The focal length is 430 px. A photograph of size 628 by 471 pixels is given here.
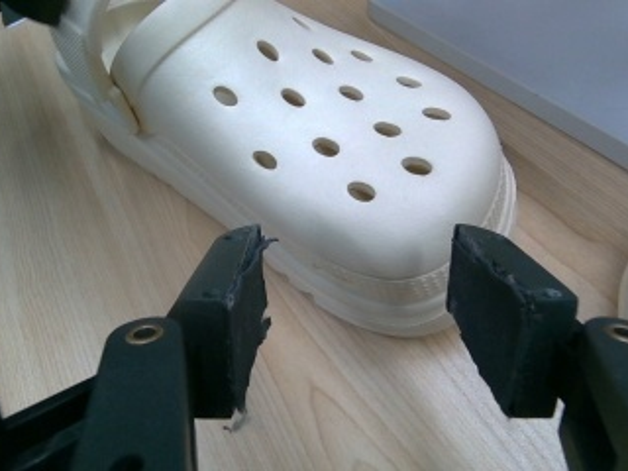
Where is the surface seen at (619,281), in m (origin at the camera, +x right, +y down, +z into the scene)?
(0.119, 0.018, 0.163)

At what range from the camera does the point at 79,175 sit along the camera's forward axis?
26.1cm

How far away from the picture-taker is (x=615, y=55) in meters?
0.21

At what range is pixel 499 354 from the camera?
3.11 inches

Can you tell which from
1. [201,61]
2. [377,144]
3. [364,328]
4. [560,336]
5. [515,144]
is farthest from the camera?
[515,144]

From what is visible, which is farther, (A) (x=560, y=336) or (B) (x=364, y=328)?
(B) (x=364, y=328)

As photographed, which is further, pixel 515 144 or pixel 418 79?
pixel 515 144

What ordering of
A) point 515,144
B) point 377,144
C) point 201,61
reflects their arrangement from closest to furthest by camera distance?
point 377,144
point 201,61
point 515,144

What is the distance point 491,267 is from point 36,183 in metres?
0.28

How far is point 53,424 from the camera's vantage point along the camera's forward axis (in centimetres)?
6.3

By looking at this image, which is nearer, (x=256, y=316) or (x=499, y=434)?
(x=256, y=316)

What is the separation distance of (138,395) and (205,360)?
16 mm

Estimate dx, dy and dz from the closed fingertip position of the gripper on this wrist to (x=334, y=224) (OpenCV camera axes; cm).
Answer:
(-0.5, -1.0, 2.0)

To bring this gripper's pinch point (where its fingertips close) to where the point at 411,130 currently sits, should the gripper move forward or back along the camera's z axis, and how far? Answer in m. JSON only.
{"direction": "forward", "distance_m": 0.021}

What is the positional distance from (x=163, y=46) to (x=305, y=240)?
0.09 metres

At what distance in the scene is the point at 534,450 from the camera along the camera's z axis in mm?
142

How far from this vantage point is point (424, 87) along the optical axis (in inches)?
6.03

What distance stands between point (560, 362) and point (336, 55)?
0.440ft

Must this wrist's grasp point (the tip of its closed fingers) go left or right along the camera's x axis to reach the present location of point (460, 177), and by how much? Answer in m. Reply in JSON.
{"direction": "right", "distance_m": 0.031}

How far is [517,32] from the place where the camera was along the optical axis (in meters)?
0.23

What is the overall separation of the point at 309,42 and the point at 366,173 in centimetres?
6.8

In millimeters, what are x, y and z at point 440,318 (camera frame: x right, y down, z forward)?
(46, 30, 153)

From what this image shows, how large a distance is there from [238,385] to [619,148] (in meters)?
0.20

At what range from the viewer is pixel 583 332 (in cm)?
6.8

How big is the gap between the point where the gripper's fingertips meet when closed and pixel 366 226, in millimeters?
19

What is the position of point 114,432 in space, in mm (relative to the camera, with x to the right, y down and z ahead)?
(-23, 23, 49)

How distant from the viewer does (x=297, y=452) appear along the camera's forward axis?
0.16m
